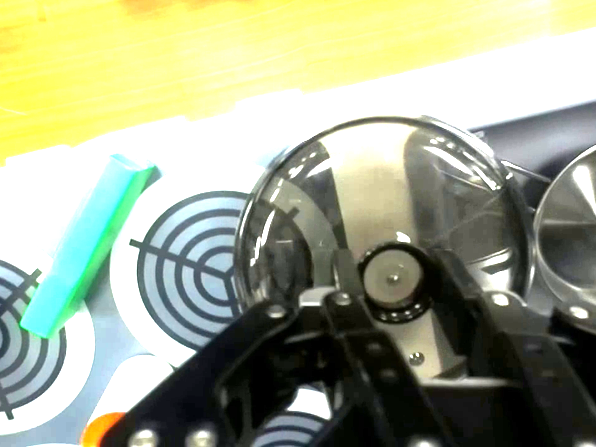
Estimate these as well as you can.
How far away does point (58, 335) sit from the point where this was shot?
about 24.5 cm
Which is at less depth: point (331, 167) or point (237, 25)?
point (331, 167)
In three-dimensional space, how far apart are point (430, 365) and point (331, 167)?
about 9.0 cm
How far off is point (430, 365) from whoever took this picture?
about 18.5 cm
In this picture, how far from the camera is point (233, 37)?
about 71.5 cm
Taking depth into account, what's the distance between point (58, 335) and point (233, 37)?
about 58.6 cm
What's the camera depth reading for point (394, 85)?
about 22.0 cm
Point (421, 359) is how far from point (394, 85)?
about 12.8 cm
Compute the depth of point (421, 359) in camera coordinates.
about 18.5 cm
